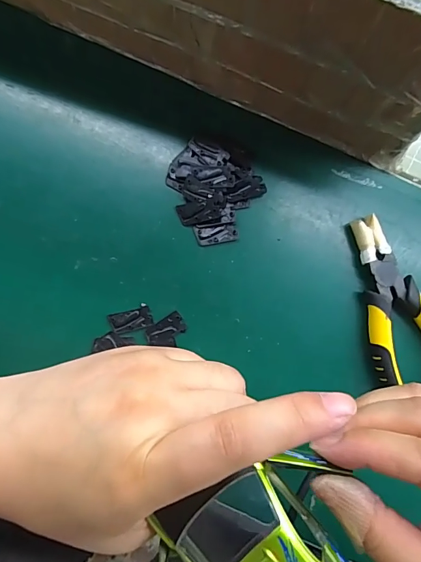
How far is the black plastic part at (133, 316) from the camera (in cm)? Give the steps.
Endpoints: (110, 327), (151, 313)
True size ≈ 3.4 cm
Apparent size = √((151 − 110)² + (327 − 313)²) = 43 px
Focal length ≈ 400 px
Depth = focal length × true size ÷ apparent size = 400 × 3.4 ÷ 43 = 31.6 cm
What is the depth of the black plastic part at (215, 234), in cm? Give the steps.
Endpoints: (195, 237), (237, 233)
True size ≈ 3.4 cm
Apparent size = √((237 − 195)² + (237 − 233)²) = 42 px
Depth = focal length × true size ÷ apparent size = 400 × 3.4 ÷ 42 = 32.4 cm
